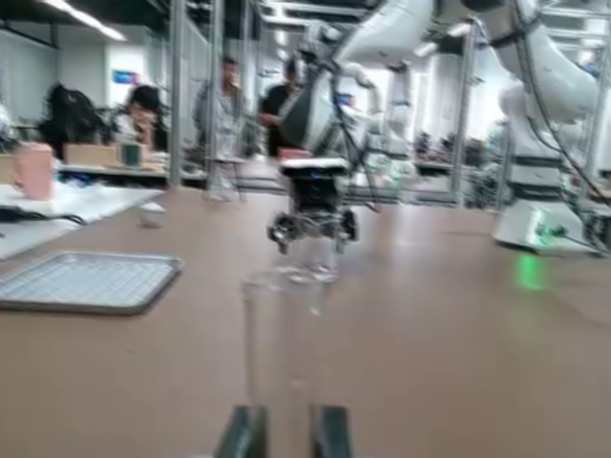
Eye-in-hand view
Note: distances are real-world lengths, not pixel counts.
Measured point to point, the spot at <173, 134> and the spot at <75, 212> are 0.68 metres apart.
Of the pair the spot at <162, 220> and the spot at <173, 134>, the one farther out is the spot at <173, 134>.
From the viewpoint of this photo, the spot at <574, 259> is 1.13 metres away.
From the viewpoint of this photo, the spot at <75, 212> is 1.34 metres away.
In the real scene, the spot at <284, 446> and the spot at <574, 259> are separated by 1.16 metres, point to point.
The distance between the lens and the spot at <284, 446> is 0.13 metres.
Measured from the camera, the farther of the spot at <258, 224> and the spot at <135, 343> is the spot at <258, 224>.
